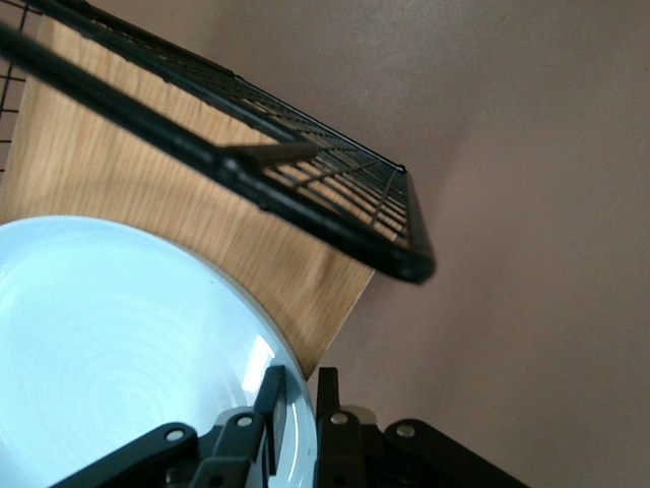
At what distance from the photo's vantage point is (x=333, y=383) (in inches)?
5.67

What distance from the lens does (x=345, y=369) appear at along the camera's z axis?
0.33m

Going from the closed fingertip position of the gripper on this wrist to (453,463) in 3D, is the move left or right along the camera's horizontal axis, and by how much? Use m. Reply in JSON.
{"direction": "right", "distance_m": 0.042}

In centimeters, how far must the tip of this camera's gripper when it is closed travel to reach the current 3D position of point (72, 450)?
11.9

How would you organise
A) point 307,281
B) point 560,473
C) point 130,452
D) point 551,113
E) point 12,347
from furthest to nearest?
point 560,473 > point 551,113 > point 12,347 > point 307,281 > point 130,452

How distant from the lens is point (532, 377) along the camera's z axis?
30.0cm

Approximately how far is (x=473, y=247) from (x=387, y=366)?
11.8 centimetres

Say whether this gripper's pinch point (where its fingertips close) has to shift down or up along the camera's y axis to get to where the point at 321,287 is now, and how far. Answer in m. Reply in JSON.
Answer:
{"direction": "up", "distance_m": 0.044}

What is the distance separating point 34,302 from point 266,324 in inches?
4.14

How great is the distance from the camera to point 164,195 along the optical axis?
0.485ft

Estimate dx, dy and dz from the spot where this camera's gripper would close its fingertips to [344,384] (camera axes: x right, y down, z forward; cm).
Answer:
(2.5, 5.8, 16.8)

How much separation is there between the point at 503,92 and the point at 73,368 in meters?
0.29

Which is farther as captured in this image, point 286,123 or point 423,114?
point 423,114

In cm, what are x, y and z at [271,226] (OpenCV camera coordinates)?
(-2.0, -0.7, 14.3)

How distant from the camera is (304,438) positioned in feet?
0.50

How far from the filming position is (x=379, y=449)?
10.9 cm

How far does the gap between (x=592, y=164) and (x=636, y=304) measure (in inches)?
4.13

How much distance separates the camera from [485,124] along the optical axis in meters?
0.27

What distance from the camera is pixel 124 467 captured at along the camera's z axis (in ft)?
0.31

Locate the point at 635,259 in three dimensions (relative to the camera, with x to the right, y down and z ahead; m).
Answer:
(0.212, 0.010, 0.268)

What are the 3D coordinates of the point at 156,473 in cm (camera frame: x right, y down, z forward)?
(-4.3, 5.8, 9.9)

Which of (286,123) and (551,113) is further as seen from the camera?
(551,113)

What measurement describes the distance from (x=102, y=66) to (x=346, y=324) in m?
0.24

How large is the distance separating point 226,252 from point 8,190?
0.319ft

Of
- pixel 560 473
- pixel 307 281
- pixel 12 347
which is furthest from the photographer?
pixel 560 473

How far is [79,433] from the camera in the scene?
182 millimetres

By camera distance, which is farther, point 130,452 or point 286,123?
point 286,123
